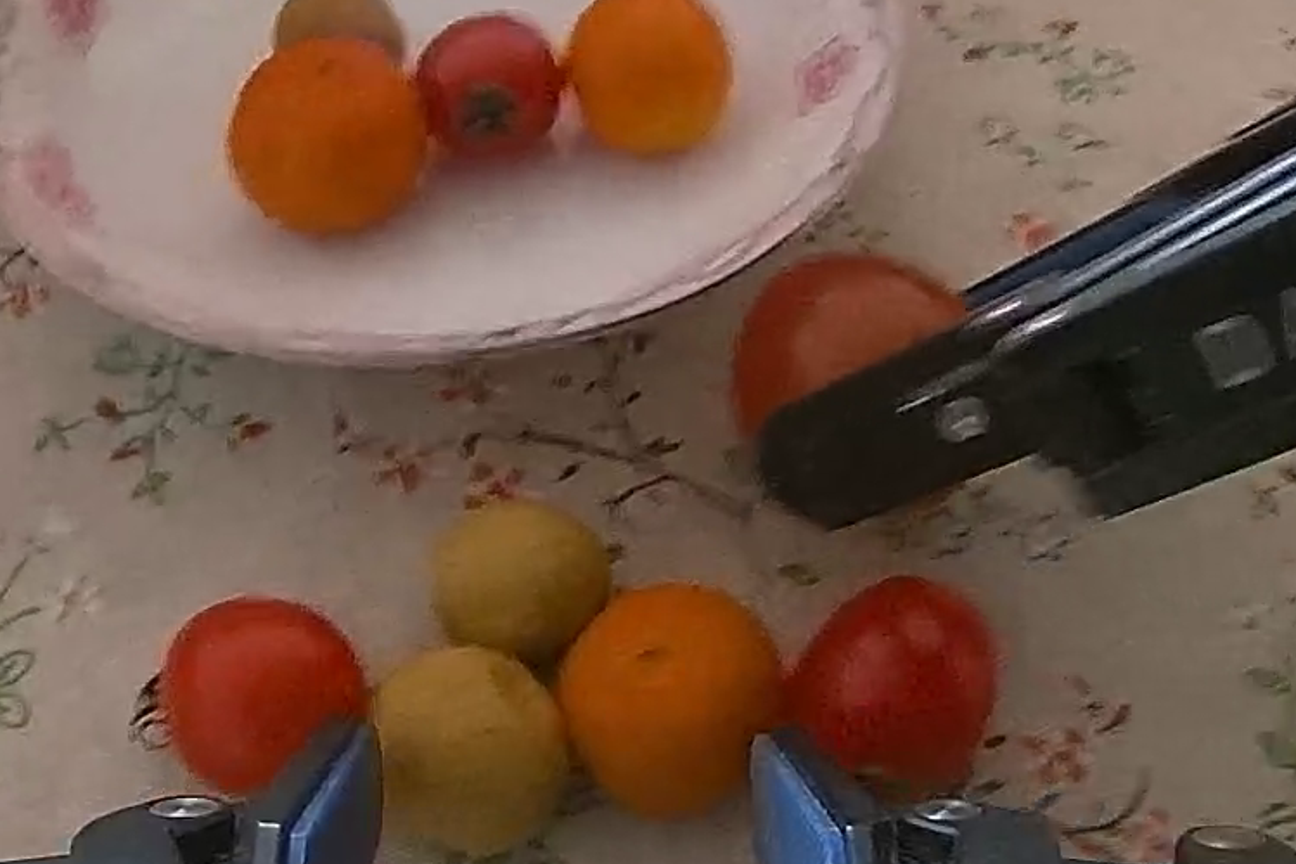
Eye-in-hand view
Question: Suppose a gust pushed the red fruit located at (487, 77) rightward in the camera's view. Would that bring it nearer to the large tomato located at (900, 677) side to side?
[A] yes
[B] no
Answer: A

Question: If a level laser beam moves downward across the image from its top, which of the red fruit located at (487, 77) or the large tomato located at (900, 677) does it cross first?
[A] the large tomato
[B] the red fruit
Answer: B

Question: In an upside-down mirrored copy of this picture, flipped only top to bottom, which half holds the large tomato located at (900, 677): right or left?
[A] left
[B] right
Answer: B

